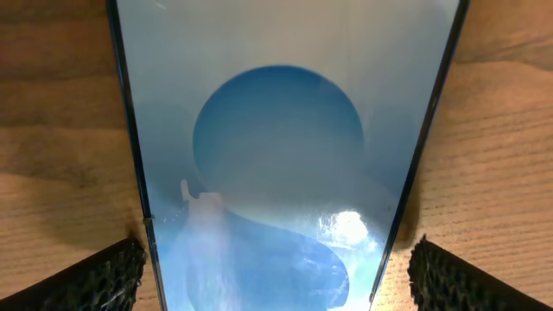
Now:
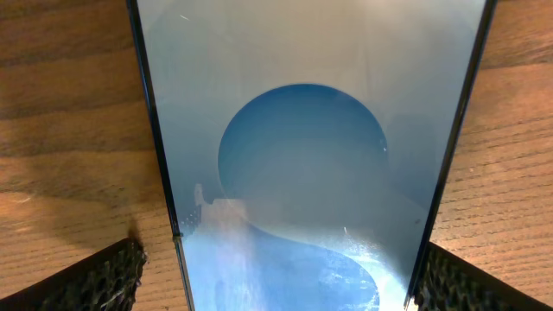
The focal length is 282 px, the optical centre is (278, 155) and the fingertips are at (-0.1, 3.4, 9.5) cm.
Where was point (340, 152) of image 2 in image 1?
[317, 138]
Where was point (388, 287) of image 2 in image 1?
[358, 272]
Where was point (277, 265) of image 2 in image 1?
[251, 251]
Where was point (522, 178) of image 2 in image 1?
[486, 171]
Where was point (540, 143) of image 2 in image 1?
[503, 138]
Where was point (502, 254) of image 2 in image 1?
[465, 243]
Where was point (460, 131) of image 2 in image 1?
[432, 123]
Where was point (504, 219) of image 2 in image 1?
[468, 210]
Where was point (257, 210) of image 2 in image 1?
[234, 195]
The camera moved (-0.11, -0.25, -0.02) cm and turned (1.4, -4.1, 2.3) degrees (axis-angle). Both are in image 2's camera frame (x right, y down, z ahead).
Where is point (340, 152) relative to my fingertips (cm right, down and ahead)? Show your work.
In image 1: (317, 138)
Lens distortion: small
Corrected for the turn = (317, 138) rotated by (-1.4, 4.1, -2.3) degrees = (337, 143)
Parallax in y = 143 − 152 = -9 px, too small to triangulate
Estimated depth ≈ 7.6 cm
Right of the camera = (x − centre x) × depth ÷ focal length = (340 − 278) × 7.6 ÷ 282 = 1.7 cm
Down from the camera = (y − centre y) × depth ÷ focal length = (152 − 155) × 7.6 ÷ 282 = -0.1 cm
Offset = (right, down, depth) − fingertips = (1.7, -0.1, 7.6) − (-0.1, 3.4, 9.5) = (1.8, -3.5, -1.9) cm
Would closing now pinch that exact spot? no
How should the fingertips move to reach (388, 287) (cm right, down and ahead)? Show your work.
In image 1: (358, 272)
Lens distortion: small
Corrected for the turn = (358, 272) rotated by (-1.4, 4.1, -2.3) degrees = (386, 279)
Parallax in y = 279 − 287 = -8 px, too small to triangulate
Estimated depth ≈ 9.4 cm
Right of the camera = (x − centre x) × depth ÷ focal length = (388 − 278) × 9.4 ÷ 282 = 3.7 cm
Down from the camera = (y − centre y) × depth ÷ focal length = (287 − 155) × 9.4 ÷ 282 = 4.4 cm
Offset = (right, down, depth) − fingertips = (3.7, 4.4, 9.4) − (-0.1, 3.4, 9.5) = (3.8, 1.0, -0.1) cm
Would closing now pinch that exact spot? maybe
